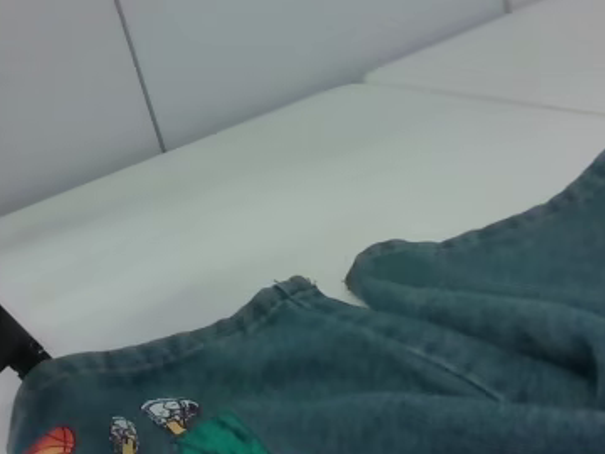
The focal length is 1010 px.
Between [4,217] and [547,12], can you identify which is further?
[547,12]

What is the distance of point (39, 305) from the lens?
0.64m

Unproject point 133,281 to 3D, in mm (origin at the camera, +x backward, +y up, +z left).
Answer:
(-635, -35, 106)

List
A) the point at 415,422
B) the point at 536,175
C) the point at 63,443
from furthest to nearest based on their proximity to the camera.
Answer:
the point at 536,175 > the point at 63,443 > the point at 415,422

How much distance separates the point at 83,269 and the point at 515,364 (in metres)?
0.37

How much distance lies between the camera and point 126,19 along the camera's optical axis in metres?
0.89

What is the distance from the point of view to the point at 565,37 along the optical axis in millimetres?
913

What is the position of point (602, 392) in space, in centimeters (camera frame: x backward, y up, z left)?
(-34.2, -5.4, -9.7)

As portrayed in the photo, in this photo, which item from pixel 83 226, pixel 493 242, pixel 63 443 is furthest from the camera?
pixel 83 226

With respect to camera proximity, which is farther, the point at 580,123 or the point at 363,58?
the point at 363,58

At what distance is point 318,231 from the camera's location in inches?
25.05

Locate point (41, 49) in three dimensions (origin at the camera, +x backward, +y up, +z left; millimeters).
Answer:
(-860, 153, 224)

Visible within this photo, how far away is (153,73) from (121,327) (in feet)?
1.28

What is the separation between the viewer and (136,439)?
17.24 inches

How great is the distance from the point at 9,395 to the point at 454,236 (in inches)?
10.17

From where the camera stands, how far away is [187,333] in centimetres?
50.7

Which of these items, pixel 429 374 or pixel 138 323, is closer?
pixel 429 374

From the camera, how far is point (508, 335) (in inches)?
15.88

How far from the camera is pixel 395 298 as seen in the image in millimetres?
477

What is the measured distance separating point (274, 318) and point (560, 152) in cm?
26.2

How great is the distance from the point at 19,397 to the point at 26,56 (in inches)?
17.90

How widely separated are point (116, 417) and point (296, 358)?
85 millimetres

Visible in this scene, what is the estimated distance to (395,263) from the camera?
1.721 feet
